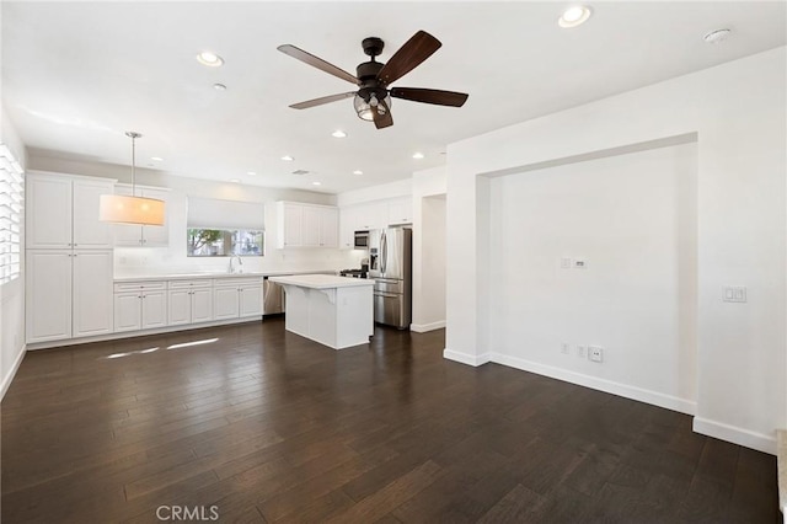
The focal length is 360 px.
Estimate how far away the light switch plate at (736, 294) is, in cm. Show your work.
Endpoints: (722, 294), (746, 294)
Physical size ≈ 17.3 cm
Size in the image = 746 - 722 = 24 px
Depth = focal length * physical size / size in the image = 360 * 17.3 / 24 = 259.5 cm
